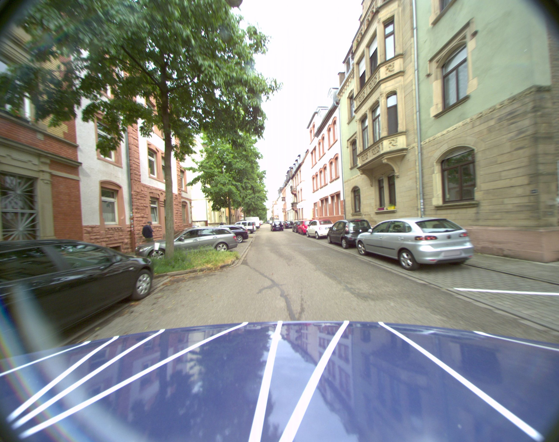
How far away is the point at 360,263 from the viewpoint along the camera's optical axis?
7.33 meters

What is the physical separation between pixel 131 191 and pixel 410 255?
14.1 metres

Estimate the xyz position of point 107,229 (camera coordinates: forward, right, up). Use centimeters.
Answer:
(994, -875, -32)

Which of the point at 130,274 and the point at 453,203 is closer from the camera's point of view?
the point at 130,274

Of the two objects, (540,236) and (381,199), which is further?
(381,199)

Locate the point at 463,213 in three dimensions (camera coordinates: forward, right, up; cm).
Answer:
(700, 653, 34)

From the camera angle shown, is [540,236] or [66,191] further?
[66,191]

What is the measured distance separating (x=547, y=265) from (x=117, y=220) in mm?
16887

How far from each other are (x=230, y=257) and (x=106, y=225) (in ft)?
23.7

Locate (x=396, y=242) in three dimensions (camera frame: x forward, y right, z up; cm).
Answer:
(581, 344, -56)

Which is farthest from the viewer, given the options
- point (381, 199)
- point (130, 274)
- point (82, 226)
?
point (381, 199)

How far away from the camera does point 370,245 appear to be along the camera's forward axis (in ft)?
23.3

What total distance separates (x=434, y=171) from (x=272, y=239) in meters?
13.4

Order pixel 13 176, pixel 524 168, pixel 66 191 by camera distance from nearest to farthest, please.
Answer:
pixel 524 168
pixel 13 176
pixel 66 191

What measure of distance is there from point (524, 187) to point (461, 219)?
1945 mm

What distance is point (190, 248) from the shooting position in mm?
8903

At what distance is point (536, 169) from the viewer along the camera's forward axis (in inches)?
200

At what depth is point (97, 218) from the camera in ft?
30.7

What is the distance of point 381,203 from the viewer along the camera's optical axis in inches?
474

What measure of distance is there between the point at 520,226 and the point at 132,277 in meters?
9.95

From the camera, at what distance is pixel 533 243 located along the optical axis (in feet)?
17.0

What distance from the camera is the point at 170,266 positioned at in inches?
262

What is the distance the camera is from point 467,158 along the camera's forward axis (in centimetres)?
912
